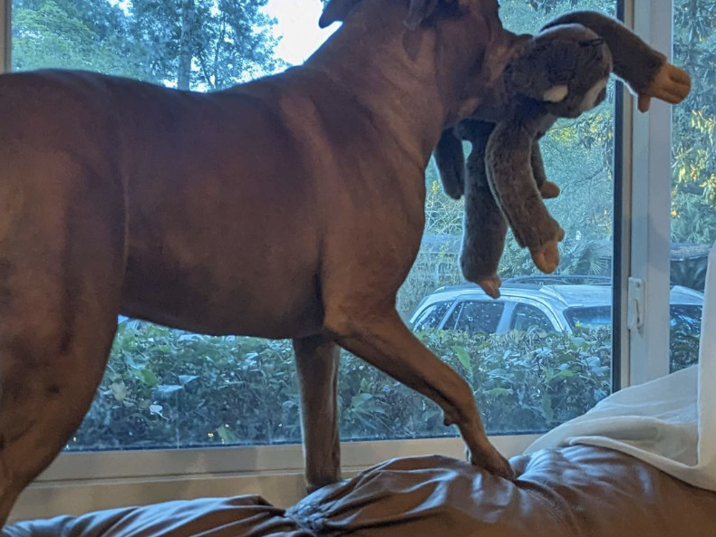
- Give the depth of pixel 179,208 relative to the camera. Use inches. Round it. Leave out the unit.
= 50
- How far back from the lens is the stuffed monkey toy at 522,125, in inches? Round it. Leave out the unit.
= 58
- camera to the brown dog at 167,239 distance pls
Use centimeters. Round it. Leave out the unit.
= 128
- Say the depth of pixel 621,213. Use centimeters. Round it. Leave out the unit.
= 203
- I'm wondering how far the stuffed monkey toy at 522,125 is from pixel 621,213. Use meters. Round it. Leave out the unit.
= 0.61
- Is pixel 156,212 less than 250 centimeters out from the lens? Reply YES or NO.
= YES
